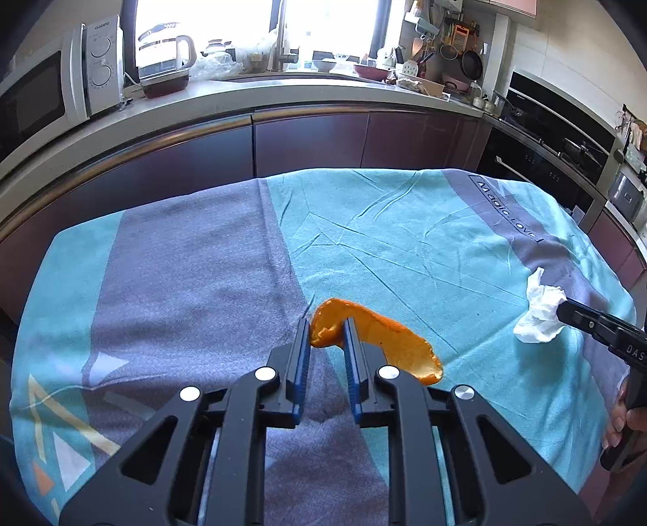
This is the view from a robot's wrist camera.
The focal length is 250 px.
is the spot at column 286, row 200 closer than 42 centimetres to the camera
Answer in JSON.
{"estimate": true}
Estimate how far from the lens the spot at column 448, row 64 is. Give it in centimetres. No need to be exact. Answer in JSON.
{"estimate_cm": 125}
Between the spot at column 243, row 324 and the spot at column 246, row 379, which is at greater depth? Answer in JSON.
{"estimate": "spot at column 243, row 324"}
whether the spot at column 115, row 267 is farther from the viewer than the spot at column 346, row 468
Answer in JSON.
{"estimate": true}
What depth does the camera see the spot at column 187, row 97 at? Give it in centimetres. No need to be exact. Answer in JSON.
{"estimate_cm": 32}
